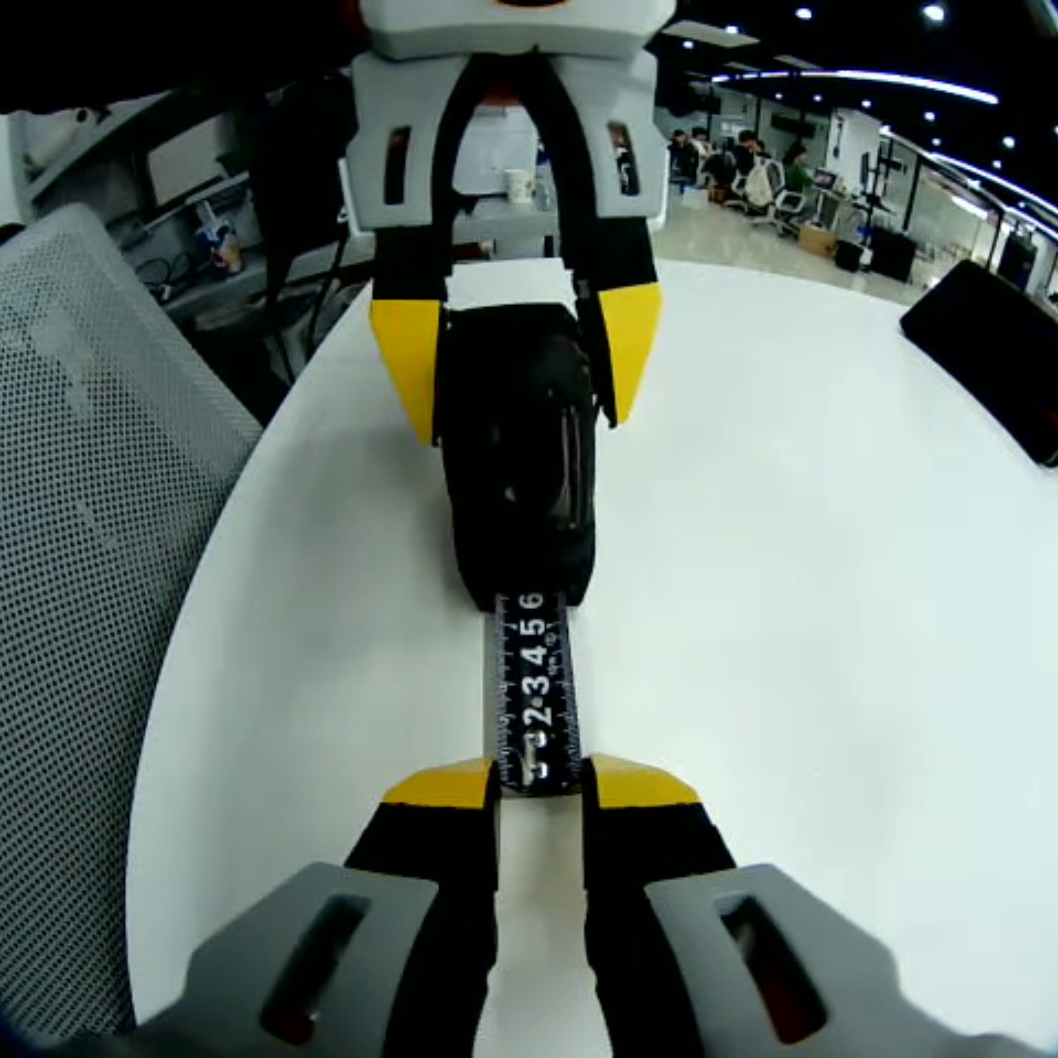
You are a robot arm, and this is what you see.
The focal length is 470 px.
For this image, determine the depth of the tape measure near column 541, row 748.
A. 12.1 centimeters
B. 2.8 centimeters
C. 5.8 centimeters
A

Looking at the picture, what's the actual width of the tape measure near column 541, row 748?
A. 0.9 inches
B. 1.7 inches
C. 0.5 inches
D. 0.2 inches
A

